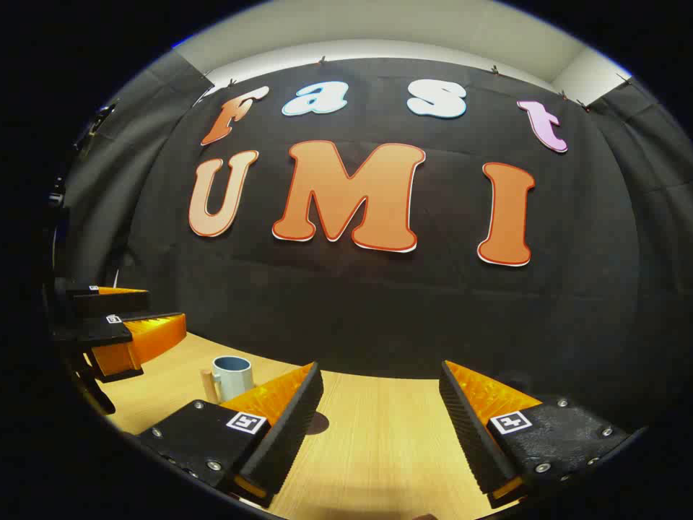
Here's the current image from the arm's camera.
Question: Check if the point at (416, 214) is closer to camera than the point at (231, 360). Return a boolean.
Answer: false

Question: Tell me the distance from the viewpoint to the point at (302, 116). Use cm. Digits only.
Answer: 58.7

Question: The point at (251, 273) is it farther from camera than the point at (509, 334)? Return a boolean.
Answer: true

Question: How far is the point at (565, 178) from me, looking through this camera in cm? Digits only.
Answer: 38.4

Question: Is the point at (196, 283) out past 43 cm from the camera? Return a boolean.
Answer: true

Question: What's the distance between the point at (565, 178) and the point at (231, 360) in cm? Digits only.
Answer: 94.9

